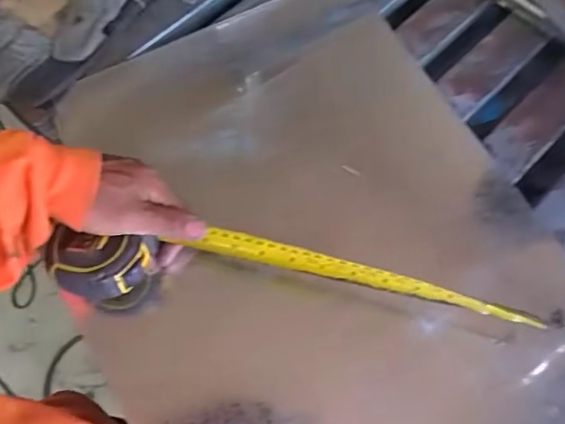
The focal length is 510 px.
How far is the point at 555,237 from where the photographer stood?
0.450m

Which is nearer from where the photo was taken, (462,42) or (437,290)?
(437,290)

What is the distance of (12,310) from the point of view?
1.325m

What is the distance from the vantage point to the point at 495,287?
44.2 centimetres

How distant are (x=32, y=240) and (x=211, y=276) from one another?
36.41 inches

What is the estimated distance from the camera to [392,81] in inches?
21.05

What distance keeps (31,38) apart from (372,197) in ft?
1.296

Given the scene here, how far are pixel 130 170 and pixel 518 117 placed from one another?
37.3 cm

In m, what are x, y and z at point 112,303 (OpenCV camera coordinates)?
(-0.154, 0.083, 0.460)

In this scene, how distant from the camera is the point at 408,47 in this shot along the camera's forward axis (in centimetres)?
54.2

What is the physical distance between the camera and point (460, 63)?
527mm

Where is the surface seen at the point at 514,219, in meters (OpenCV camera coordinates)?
(0.209, 0.007, 0.459)

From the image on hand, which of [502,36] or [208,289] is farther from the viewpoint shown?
[208,289]

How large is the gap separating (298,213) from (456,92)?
0.668 ft

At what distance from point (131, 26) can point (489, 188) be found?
41.7 centimetres

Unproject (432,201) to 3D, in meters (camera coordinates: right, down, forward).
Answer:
(0.143, -0.010, 0.484)

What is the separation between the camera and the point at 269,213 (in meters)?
0.501

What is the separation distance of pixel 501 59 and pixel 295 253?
12.56 inches

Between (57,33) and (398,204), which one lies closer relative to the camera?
(398,204)

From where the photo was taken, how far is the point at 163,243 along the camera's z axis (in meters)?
0.435

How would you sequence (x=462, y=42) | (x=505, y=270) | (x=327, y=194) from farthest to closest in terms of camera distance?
(x=462, y=42), (x=327, y=194), (x=505, y=270)

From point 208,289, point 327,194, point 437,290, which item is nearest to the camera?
point 437,290

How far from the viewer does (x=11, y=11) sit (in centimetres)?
56.2
